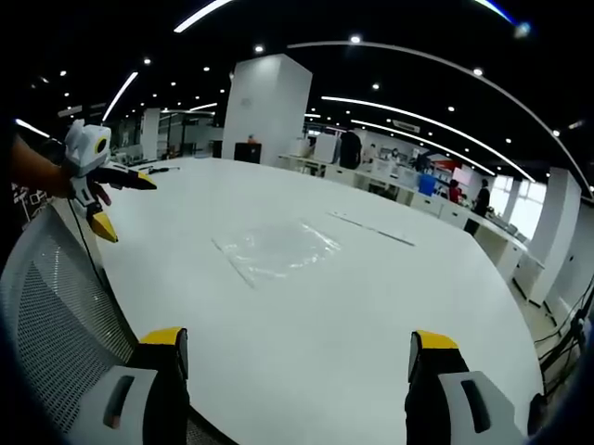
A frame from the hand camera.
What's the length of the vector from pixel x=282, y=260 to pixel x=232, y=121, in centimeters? 248.2 centimeters.
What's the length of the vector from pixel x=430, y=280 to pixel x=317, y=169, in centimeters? 192.7 centimeters.
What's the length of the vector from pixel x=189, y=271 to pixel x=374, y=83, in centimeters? 418.3 centimeters.
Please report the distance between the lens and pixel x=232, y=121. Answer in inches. 83.8 inches.
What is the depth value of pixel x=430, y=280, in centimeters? 32.1 centimeters.
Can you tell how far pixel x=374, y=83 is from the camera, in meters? 2.727 meters.
